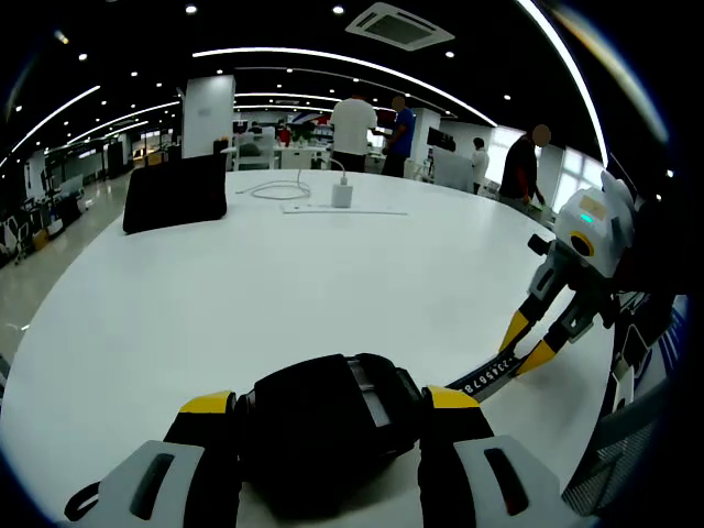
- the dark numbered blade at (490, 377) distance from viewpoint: 16 cm
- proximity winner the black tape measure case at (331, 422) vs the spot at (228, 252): The black tape measure case at (331, 422)
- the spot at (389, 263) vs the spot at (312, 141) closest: The spot at (389, 263)
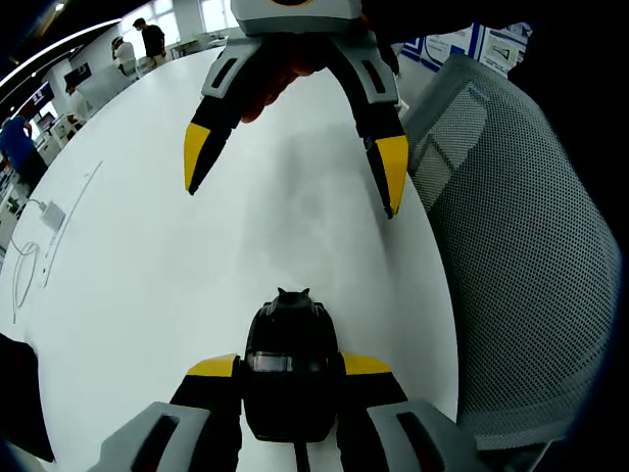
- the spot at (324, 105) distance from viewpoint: 37 cm
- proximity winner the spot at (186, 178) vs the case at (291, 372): The case at (291, 372)
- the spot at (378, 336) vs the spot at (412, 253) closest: The spot at (378, 336)
